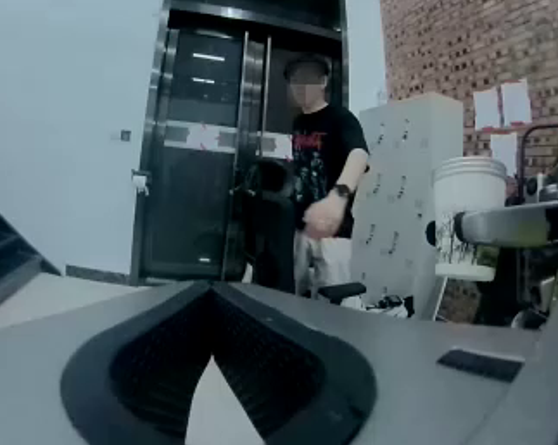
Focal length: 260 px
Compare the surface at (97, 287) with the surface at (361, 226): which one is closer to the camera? the surface at (97, 287)
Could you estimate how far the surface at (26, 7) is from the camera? 1.05 m
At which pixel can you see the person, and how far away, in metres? (318, 171), 1.21 m
